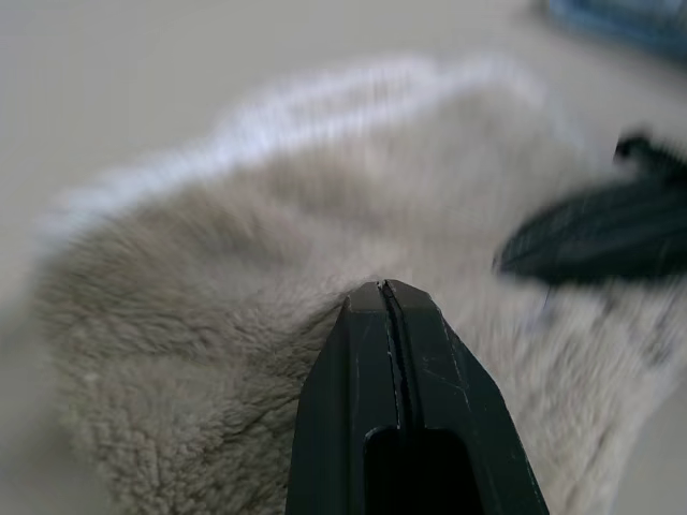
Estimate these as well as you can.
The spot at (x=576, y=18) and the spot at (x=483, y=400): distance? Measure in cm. 33.1 centimetres
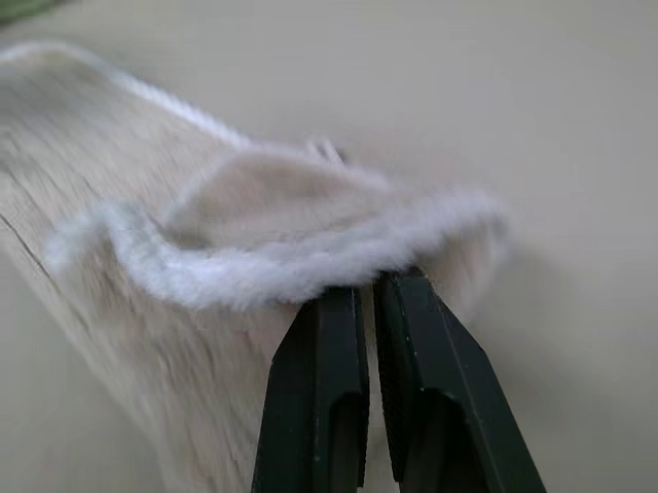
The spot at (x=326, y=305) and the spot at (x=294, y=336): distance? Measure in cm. 0.8 centimetres
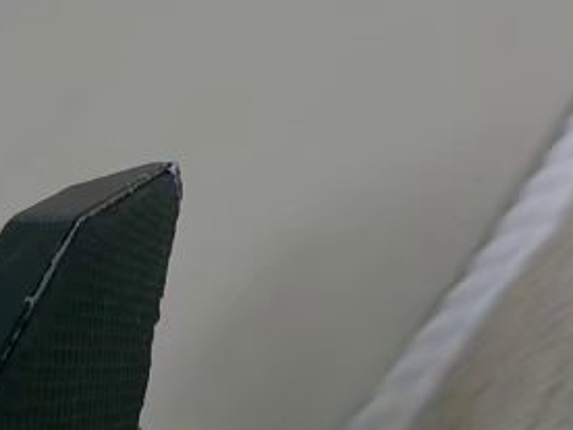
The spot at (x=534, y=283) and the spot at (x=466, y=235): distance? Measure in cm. 2.1 centimetres
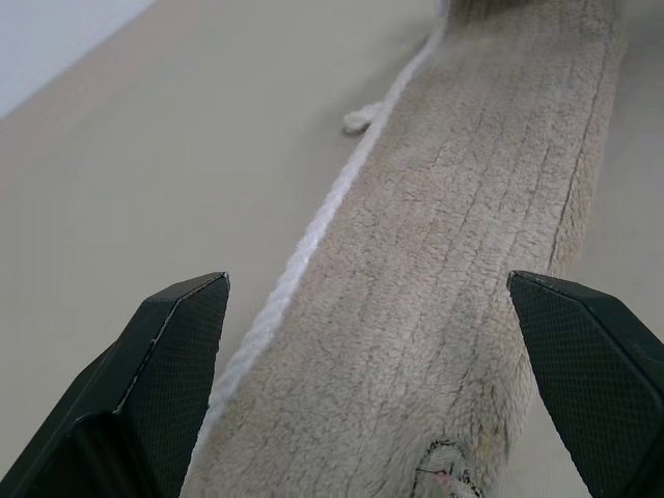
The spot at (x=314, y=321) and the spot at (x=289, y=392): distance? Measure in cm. 2.4 centimetres
